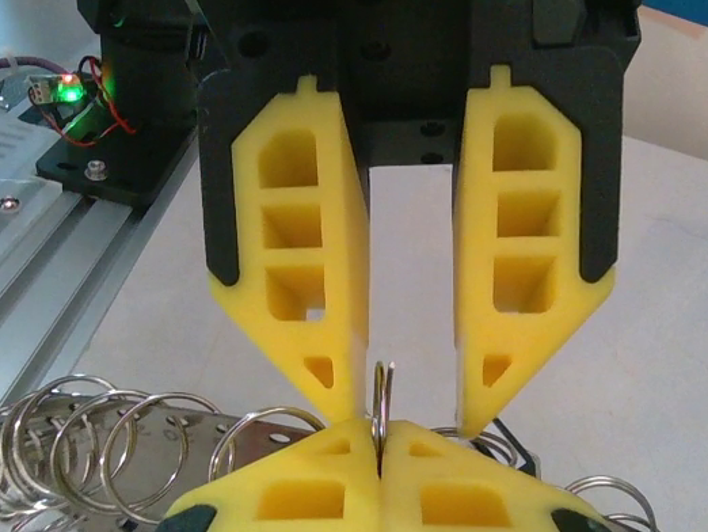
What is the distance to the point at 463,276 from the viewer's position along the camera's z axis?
0.093m

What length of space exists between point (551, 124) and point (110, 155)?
319mm

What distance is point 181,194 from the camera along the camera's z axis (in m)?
0.347

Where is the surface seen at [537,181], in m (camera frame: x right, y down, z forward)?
(0.031, -0.014, 0.089)

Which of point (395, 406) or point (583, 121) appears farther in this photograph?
point (395, 406)

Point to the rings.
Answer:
[106,441]

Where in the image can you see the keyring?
(381,394)

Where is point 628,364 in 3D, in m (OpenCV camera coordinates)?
(0.176, 0.063, 0.335)

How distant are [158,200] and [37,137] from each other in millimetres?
95

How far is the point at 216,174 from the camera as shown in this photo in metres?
0.097

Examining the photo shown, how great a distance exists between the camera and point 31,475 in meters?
0.186

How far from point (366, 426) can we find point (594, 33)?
3.85 inches

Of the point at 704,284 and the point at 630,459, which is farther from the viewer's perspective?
the point at 704,284

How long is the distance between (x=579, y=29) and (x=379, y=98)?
4.9 centimetres

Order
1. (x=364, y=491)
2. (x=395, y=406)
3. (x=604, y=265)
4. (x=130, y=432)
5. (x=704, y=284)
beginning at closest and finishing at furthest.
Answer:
1. (x=364, y=491)
2. (x=604, y=265)
3. (x=130, y=432)
4. (x=395, y=406)
5. (x=704, y=284)

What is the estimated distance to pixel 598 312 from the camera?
367mm

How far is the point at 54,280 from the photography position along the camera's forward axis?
0.276m

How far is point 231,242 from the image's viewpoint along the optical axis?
3.80 inches

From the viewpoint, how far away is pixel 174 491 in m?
0.198
